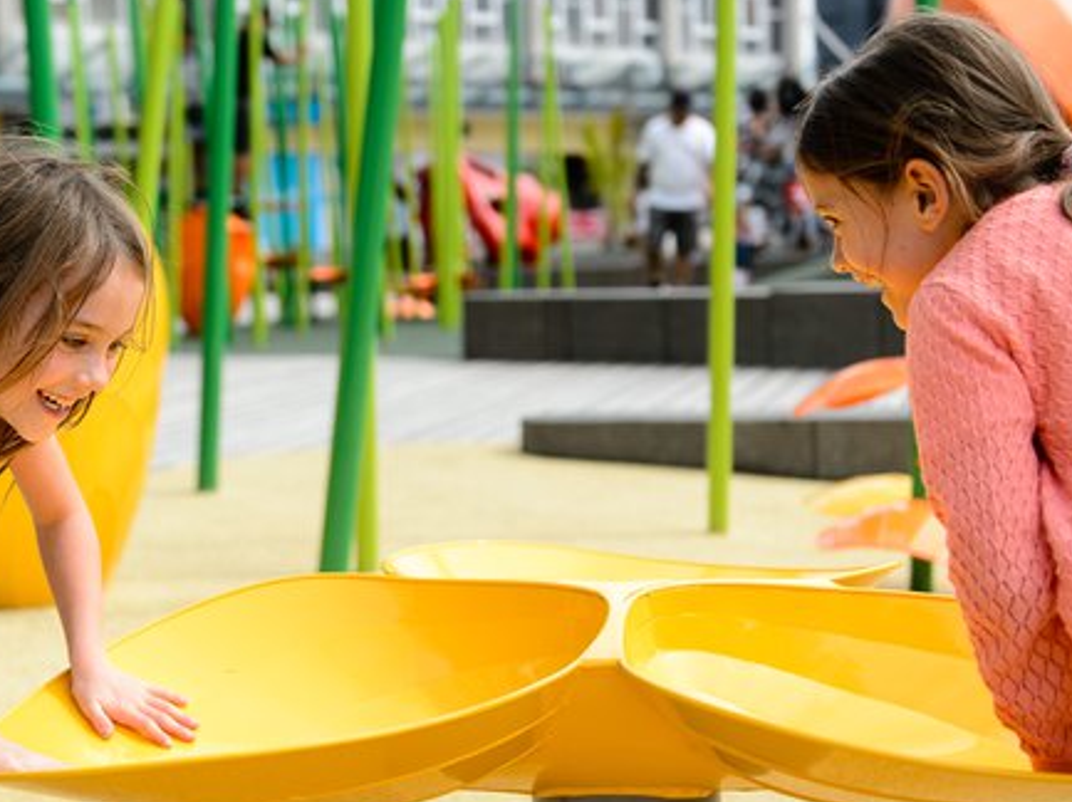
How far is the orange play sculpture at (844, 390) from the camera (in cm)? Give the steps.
Edges: (794, 408), (907, 367)
Physical size ~ 23.9 cm
Size in the image = sqrt((907 - 794)**2 + (408 - 367)**2) = 120 px
Focal length ~ 1840 px
Distance = focal length * physical size / size in the image = 1840 * 23.9 / 120 = 366.5 cm
